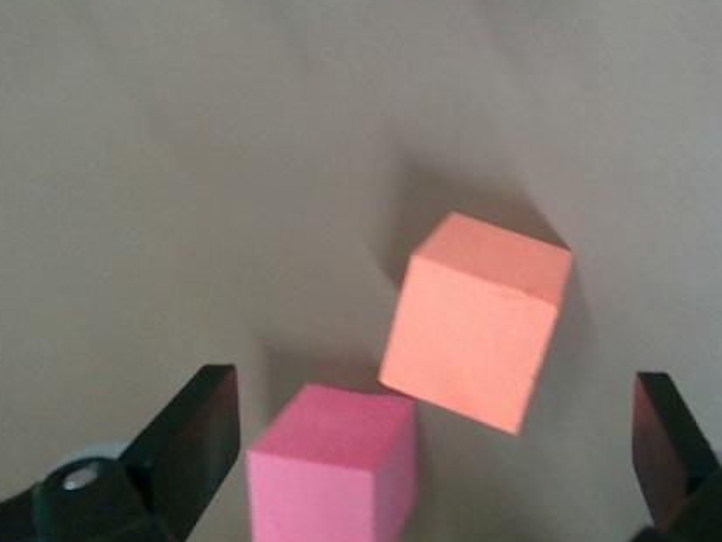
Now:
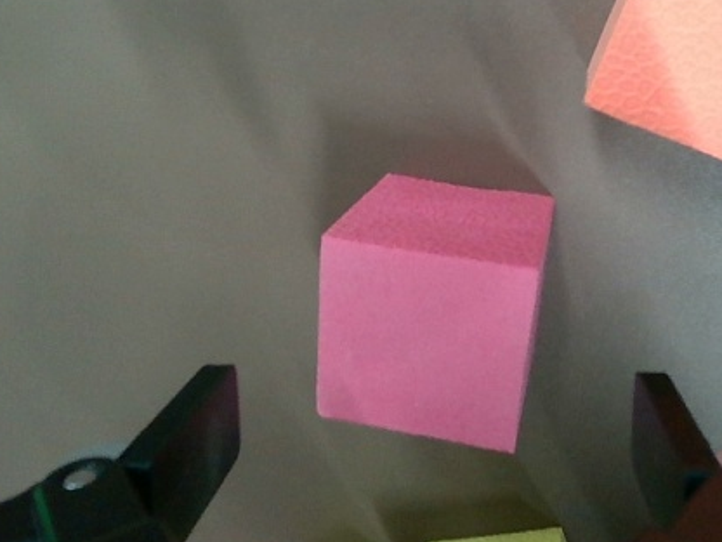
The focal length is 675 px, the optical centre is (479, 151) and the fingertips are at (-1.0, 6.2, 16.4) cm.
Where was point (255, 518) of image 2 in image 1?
out of view
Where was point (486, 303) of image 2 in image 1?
[345, 493]
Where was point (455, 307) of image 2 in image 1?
[328, 495]
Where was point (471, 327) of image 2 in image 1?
[339, 507]
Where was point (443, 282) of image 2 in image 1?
[319, 479]
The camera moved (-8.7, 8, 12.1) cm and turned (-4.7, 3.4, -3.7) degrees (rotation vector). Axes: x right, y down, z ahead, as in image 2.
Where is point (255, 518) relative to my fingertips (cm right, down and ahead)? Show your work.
In image 1: out of view, so can't triangulate
Depth by eye ~ 29.4 cm
Right of the camera = (x - centre x) * depth / focal length = (255 - 479) * 29.4 / 675 = -9.8 cm
Down from the camera = (y - centre y) * depth / focal length = (518 - 151) * 29.4 / 675 = 16.0 cm
Offset = (right, down, depth) - fingertips = (-9.8, 16.0, 29.4) - (-1.0, 6.2, 16.4) = (-8.8, 9.8, 13.0) cm
Is that point where the fingertips would close? no
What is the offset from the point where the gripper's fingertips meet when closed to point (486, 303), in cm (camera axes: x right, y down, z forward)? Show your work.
In image 1: (345, 493)
Lens distortion: small
With the camera's turn undone = (345, 493) rotated by (4.7, -3.4, 3.7) degrees = (289, 420)
Disparity in x = 289 - 486 = -197 px
Pixels from centre = 289 - 479 = -190 px
Depth = (focal length * move right - pixels from centre * move ahead) / disparity = (675 * (-8.7) - (-190) * 12.1) / (-197) = (-5872.5 - (-2299)) / (-197) = -3573.5 / (-197) = 18.1 cm
Right of the camera = (x - centre x) * depth / focal length = (486 - 479) * 18.1 / 675 = 0.2 cm
Down from the camera = (y - centre y) * depth / focal length = (303 - 151) * 18.1 / 675 = 4.1 cm
Offset = (right, down, depth) - fingertips = (0.2, 4.1, 18.1) - (-1.0, 6.2, 16.4) = (1.2, -2.1, 1.7) cm
Is that point where the fingertips would close? no
